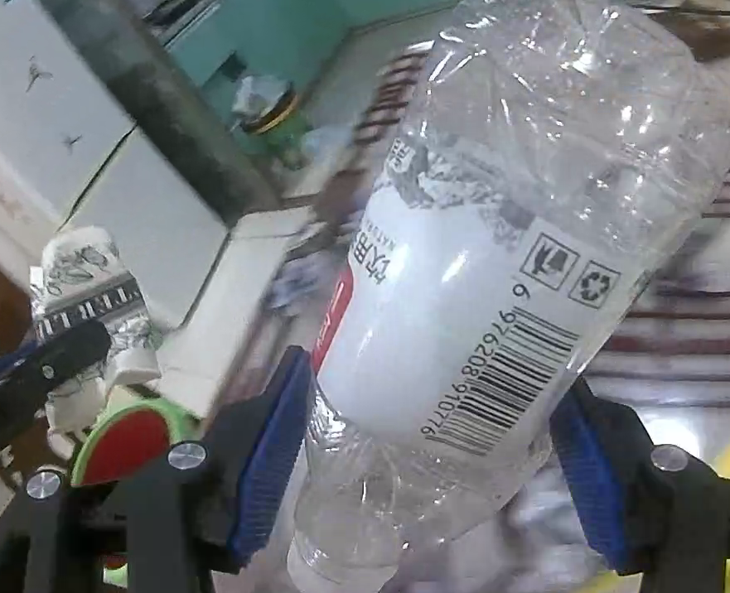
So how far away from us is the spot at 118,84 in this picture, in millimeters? The depth is 1638 mm.
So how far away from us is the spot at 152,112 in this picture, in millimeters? The depth is 1744 mm.
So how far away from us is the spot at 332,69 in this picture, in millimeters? The depth is 2528 mm.
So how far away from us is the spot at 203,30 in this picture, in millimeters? The depth is 1794 mm.
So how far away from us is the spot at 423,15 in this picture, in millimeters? The depth is 2430 mm.
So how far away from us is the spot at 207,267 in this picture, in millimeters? The depth is 1949 mm.
